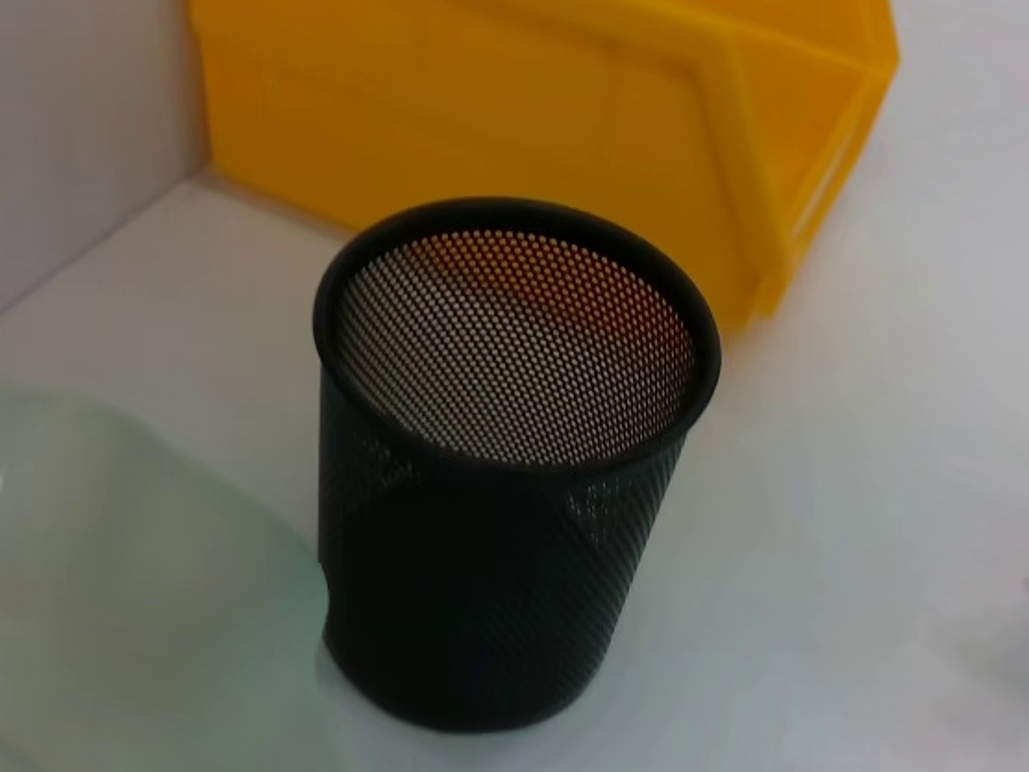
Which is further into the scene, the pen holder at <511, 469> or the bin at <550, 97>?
bin

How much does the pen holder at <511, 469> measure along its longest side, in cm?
12.5

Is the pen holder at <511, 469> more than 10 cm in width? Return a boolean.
False

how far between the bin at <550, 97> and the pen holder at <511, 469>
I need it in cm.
15.7

